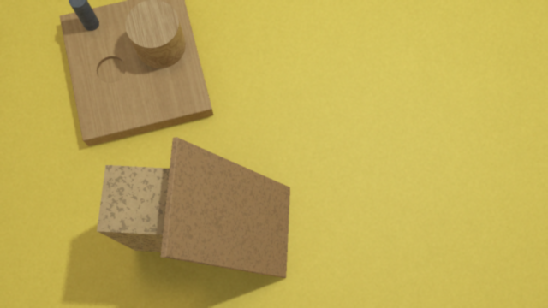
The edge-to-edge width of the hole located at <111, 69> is 24mm.
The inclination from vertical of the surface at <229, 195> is 30°.
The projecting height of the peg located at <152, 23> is 39mm.
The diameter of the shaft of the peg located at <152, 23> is 41mm.
